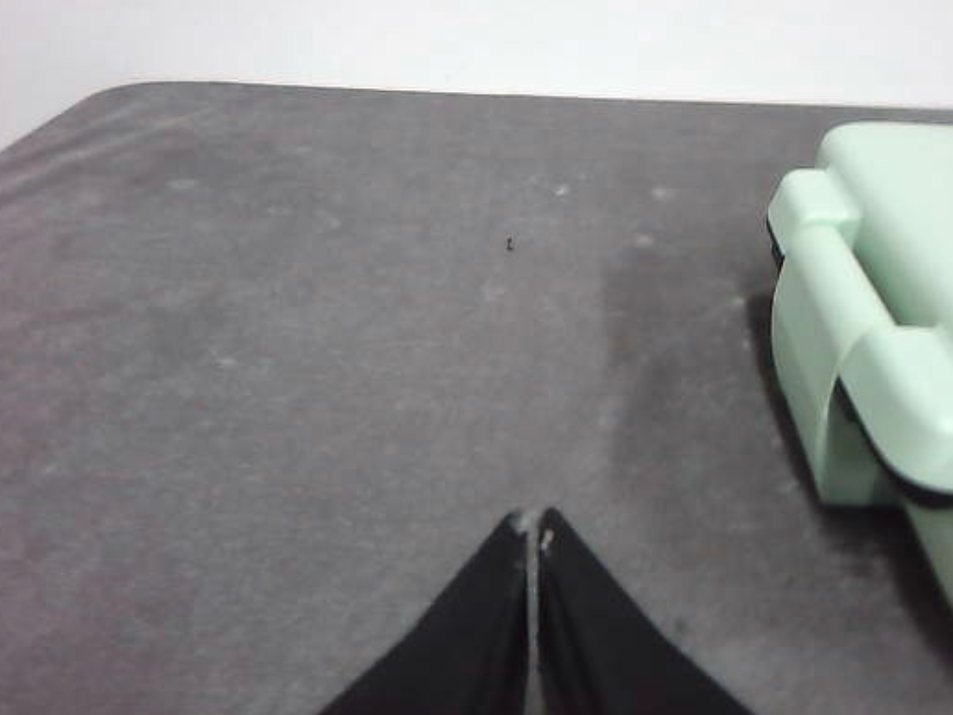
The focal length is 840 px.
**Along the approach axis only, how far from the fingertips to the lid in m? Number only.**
0.142

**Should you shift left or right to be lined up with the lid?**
right

